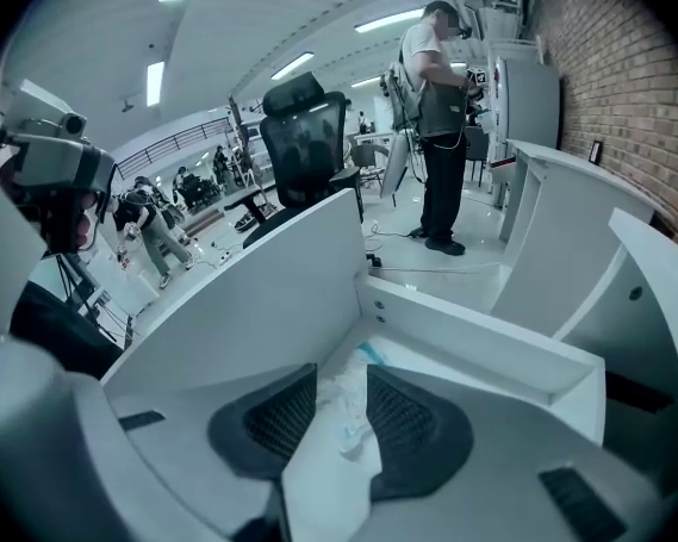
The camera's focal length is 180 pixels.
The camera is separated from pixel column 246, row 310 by 12.6 cm.
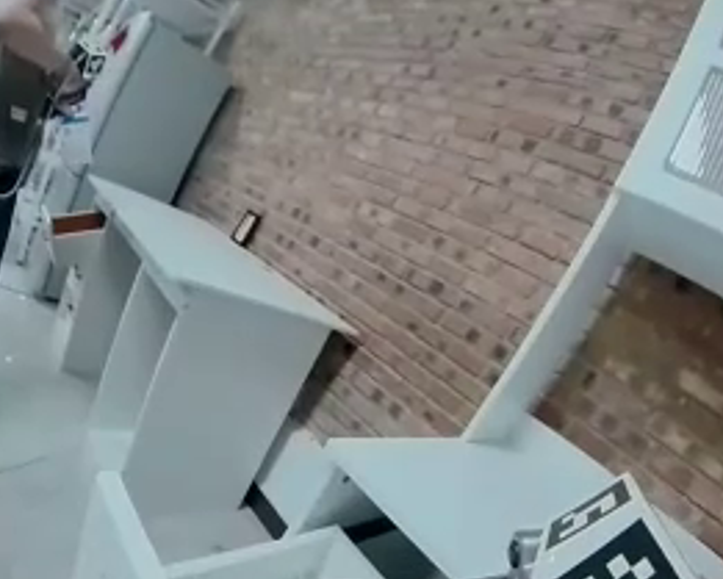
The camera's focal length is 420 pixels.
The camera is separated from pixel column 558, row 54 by 115.8 cm.
